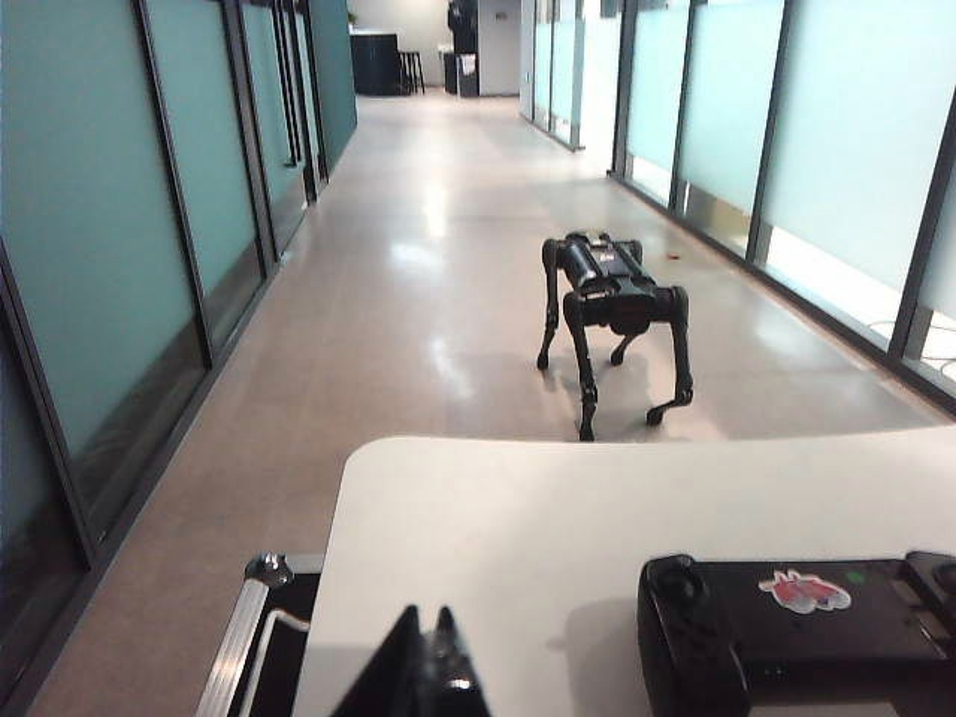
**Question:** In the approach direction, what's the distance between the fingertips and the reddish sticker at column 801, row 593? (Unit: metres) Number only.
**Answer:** 0.229

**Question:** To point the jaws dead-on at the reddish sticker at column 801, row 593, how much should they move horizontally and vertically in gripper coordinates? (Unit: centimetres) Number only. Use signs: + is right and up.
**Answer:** [+19.4, -24.3]

